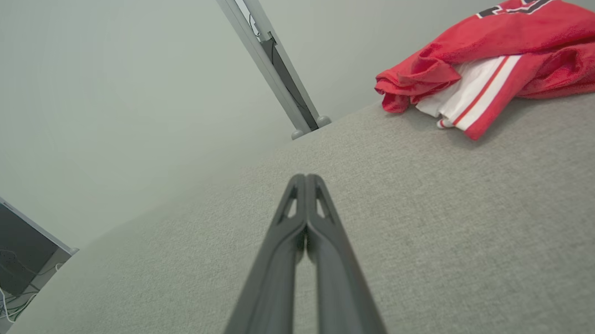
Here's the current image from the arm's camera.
What's the z-distance of the surface at (222, 188) from the camera?
A: 0.924 m B: 0.445 m C: 1.920 m
Answer: B
Determine whether the surface at (106, 97) or the surface at (376, 242) is closer to the camera.
A: the surface at (106, 97) B: the surface at (376, 242)
Answer: B
Please tell me whether the surface at (216, 2) or the surface at (276, 102) is farther from the camera.
A: the surface at (276, 102) B: the surface at (216, 2)
Answer: A
how far away is the surface at (366, 81) from the camera in this shot
A: 1.109 m B: 0.735 m C: 0.487 m
Answer: B
Does the gap between the lens and the surface at (325, 47) exceed 0.3 m?
A: Yes B: No
Answer: A
